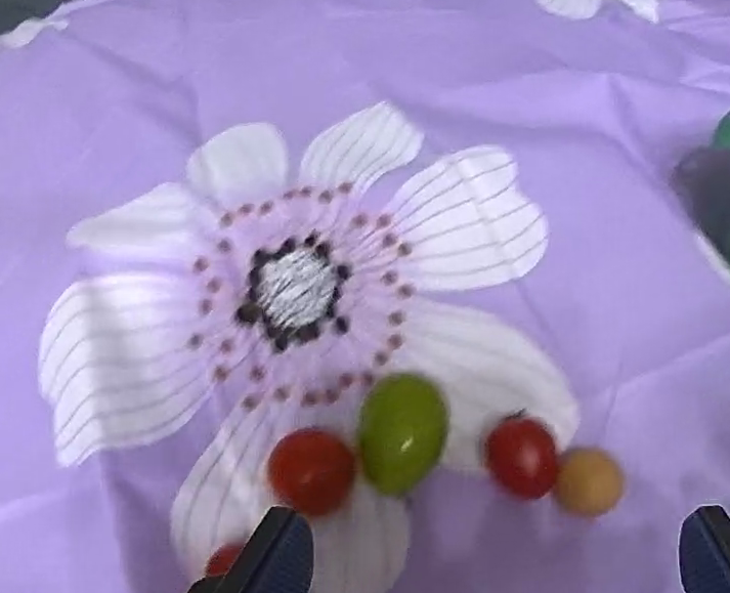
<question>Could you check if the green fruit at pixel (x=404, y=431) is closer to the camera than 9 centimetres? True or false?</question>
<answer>false</answer>
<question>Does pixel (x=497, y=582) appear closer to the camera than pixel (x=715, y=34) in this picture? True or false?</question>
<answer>true</answer>
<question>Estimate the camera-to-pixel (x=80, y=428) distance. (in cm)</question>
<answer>21.1 centimetres</answer>
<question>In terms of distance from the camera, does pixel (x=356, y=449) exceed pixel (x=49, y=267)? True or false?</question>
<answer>false</answer>
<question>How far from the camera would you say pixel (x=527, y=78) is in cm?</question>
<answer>38.7 centimetres</answer>
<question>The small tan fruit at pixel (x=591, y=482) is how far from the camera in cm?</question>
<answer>20.7 centimetres</answer>
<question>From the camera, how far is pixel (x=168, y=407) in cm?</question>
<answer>23.4 centimetres</answer>
